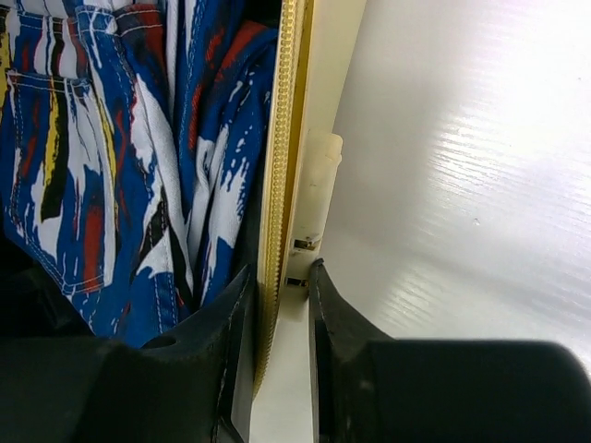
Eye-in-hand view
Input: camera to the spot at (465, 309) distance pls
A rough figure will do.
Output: 19 centimeters
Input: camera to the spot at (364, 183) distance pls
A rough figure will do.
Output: 21 centimeters
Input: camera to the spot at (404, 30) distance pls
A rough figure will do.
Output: 19 centimeters
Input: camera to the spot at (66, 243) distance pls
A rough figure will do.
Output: 28 centimeters
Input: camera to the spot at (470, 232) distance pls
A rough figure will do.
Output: 18 centimeters
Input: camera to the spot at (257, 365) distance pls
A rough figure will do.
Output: 13 centimeters
